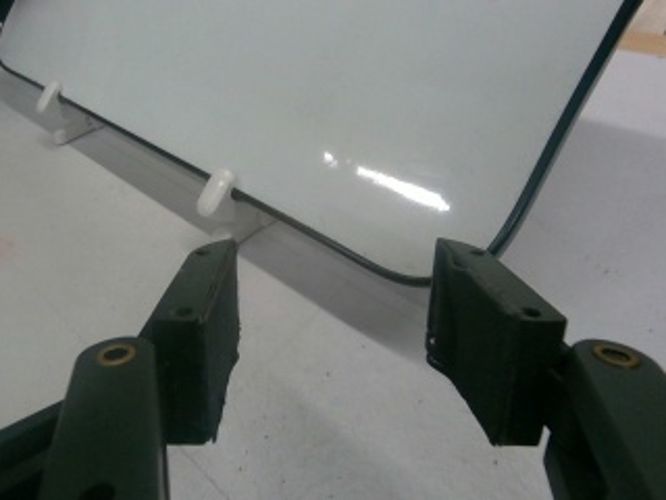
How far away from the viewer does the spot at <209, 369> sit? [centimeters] 7 centimeters
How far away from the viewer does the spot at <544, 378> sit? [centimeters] 8 centimeters
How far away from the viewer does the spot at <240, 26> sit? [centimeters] 21 centimeters
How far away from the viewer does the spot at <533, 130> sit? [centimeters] 15 centimeters
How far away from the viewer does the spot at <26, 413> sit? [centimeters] 16 centimeters
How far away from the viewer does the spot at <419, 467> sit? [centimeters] 15 centimeters
